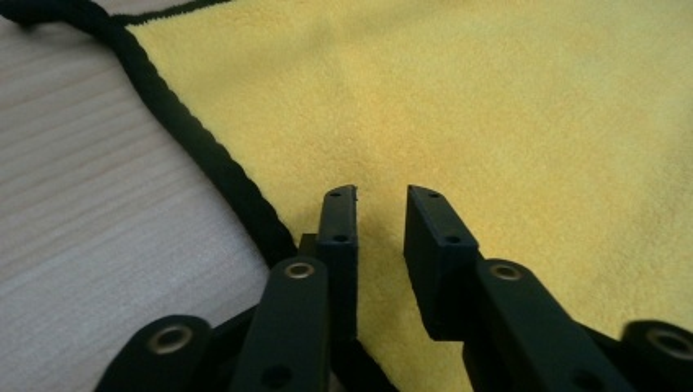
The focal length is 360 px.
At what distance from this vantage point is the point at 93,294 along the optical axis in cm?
9.7

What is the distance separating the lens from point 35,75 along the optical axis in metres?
0.130

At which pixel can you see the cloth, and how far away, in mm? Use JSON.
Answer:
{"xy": [489, 98], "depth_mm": 157}

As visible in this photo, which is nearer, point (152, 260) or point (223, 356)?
point (223, 356)

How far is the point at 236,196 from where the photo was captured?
0.116 meters

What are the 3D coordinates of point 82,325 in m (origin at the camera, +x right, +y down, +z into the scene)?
(-0.069, 0.034, 0.093)

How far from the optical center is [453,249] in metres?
0.071

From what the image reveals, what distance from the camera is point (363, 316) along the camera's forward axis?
91 millimetres

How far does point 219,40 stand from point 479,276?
0.472 feet

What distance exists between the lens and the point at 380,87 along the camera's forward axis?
151 mm

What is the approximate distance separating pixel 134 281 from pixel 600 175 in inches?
6.78

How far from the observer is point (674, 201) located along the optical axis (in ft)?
0.462

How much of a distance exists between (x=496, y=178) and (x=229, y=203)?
9.7 cm

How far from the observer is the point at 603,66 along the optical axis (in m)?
0.183

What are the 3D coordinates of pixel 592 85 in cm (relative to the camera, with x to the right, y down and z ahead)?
(12.2, -5.4, 17.3)

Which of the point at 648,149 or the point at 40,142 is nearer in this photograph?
the point at 40,142

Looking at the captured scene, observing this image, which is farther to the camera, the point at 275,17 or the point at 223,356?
the point at 275,17

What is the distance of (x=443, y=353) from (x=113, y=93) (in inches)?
5.60
